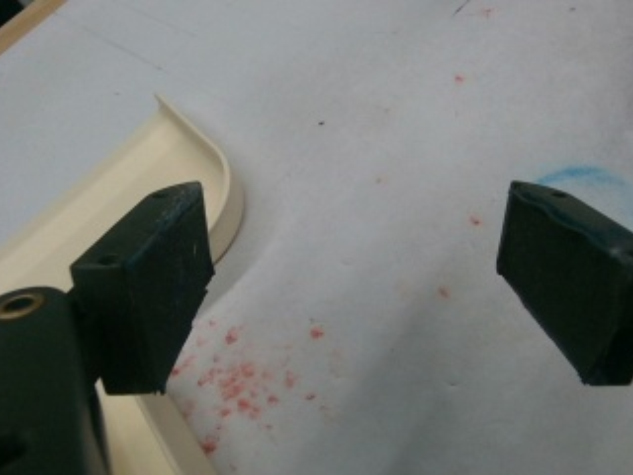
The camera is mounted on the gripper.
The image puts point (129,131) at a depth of 236 mm.
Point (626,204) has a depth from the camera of 139 mm.
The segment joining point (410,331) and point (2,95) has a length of 315 mm.
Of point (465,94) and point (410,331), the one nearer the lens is point (410,331).
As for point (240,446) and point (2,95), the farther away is point (2,95).
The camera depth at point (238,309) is 164 mm.
